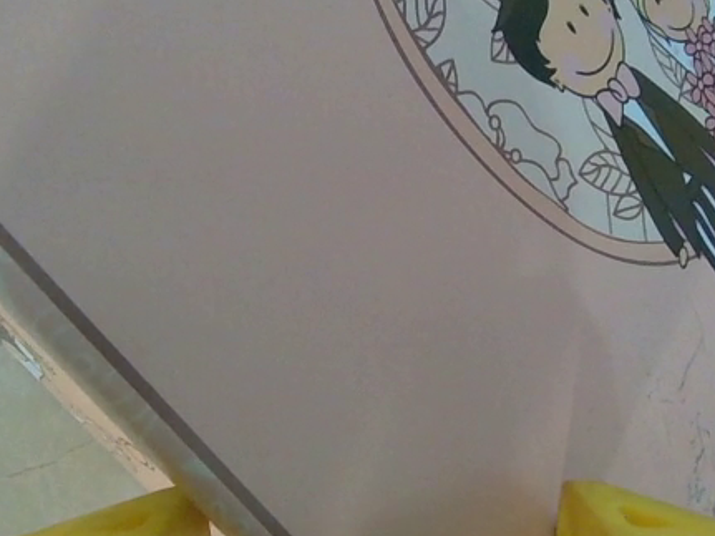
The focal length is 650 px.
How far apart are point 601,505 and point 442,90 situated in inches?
2.58

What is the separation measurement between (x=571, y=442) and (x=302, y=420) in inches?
1.84

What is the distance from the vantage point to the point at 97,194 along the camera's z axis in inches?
2.99

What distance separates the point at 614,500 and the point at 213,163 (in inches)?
2.64

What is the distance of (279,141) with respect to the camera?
0.089m

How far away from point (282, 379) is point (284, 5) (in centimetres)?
5.2

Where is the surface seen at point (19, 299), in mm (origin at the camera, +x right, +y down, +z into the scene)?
(-37, 3, 72)

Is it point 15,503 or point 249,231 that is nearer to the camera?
point 249,231

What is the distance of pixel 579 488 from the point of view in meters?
0.085

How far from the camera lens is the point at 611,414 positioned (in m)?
0.109

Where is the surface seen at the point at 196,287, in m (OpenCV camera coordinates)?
(-0.019, 0.002, 0.080)

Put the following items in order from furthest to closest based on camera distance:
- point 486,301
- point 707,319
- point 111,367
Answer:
point 707,319
point 486,301
point 111,367

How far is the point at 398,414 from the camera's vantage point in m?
0.089

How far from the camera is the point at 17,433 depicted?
0.448ft

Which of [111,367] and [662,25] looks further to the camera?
[662,25]

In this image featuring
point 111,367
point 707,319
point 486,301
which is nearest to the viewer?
point 111,367

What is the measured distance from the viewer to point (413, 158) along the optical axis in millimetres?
99

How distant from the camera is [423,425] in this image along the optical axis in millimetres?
91

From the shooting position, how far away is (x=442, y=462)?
0.297 ft

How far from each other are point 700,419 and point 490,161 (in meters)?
0.064

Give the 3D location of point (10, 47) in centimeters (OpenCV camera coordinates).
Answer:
(-3.9, -2.5, 7.4)

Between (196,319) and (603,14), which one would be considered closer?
(196,319)
